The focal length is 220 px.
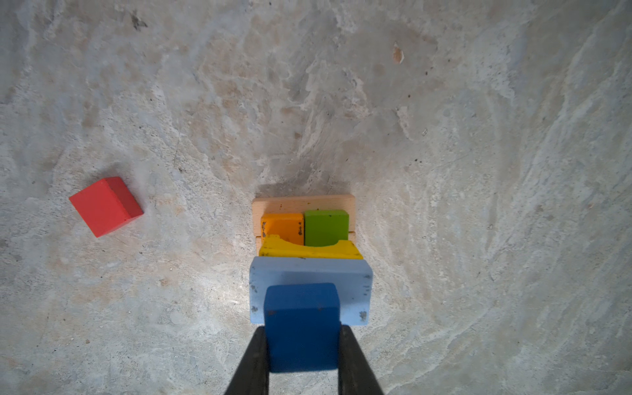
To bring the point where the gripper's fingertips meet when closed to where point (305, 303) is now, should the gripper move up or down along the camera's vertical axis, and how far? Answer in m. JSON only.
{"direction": "up", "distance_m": 0.017}

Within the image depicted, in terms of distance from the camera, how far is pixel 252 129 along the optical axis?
0.162 meters

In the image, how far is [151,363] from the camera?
19.8cm

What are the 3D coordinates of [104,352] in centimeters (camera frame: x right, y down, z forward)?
(-17.6, 11.4, 19.4)

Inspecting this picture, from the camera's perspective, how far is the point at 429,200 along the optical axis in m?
0.179

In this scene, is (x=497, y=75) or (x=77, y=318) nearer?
(x=497, y=75)

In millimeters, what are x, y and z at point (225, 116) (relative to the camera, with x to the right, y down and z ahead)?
(-57, -65, 159)

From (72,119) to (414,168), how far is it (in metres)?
0.250

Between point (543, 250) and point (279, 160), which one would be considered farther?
point (543, 250)

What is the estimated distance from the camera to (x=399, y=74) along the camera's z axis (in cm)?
15.9

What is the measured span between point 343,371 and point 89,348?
240mm

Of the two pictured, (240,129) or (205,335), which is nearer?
(240,129)

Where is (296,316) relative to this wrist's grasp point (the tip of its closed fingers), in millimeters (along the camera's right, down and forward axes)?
(-2, -14, -10)

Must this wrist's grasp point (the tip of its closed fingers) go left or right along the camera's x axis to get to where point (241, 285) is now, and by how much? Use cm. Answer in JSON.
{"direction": "left", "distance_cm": 5.2}

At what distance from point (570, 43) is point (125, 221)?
33.8 cm

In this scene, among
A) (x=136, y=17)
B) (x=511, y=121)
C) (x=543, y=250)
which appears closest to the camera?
(x=136, y=17)

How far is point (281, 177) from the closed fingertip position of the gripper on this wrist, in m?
0.108

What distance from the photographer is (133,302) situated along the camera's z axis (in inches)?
7.30

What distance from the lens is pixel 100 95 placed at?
153 mm

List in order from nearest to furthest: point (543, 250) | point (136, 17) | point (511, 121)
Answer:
point (136, 17) → point (511, 121) → point (543, 250)

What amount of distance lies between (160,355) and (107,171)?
152mm

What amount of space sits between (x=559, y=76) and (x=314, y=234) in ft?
0.690

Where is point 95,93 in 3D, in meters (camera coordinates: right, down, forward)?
(-0.144, -0.078, 0.153)

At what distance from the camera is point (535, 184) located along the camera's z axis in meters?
0.180

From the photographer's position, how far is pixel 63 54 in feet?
0.482

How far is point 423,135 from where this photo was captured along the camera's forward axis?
168 mm

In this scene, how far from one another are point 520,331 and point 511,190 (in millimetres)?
130
